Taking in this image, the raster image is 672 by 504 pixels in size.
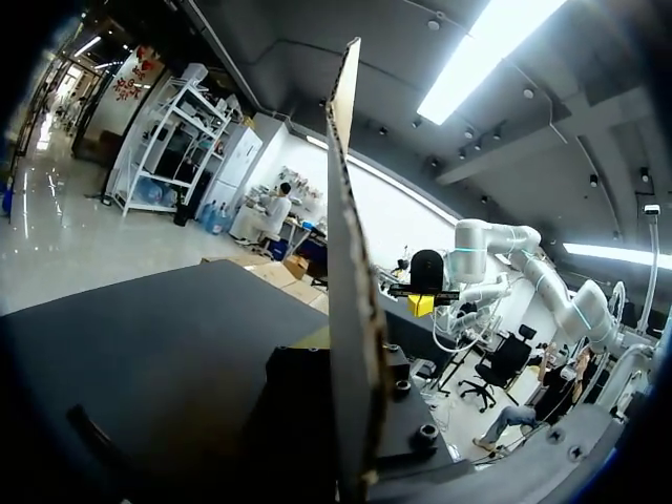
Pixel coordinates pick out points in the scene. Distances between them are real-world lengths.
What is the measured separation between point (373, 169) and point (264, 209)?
253.5 centimetres

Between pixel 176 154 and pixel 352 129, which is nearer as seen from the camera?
pixel 176 154

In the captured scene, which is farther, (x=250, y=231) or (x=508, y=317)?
(x=508, y=317)

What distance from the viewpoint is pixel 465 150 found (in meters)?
3.07

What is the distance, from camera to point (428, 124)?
3.11 m

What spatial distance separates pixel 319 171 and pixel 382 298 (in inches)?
163.76

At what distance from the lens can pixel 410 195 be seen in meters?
5.05

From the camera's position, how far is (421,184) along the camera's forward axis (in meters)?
4.41

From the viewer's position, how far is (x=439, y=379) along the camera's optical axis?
59.29 inches

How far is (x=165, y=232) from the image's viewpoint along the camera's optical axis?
7.149ft

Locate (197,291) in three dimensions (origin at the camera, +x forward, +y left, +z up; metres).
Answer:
(0.412, 0.309, -0.100)

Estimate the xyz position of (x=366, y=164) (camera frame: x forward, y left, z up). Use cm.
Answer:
(464.9, -63.9, 181.2)

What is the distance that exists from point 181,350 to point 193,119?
310.4 cm

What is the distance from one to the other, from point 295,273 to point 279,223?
0.95 m

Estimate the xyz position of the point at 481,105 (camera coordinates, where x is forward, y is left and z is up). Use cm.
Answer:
(196.6, -183.5, 180.2)

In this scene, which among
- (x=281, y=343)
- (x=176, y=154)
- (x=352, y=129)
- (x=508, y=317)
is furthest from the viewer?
(x=508, y=317)

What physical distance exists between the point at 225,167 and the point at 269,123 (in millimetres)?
1730

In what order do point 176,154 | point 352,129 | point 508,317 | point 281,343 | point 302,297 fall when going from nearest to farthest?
point 281,343, point 302,297, point 176,154, point 352,129, point 508,317

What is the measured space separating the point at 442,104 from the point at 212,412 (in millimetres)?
2251

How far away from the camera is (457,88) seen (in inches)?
48.08

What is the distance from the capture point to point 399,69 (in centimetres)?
220.6

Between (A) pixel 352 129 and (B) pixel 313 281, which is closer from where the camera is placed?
(B) pixel 313 281

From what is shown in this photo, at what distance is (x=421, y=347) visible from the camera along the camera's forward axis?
4.007 feet
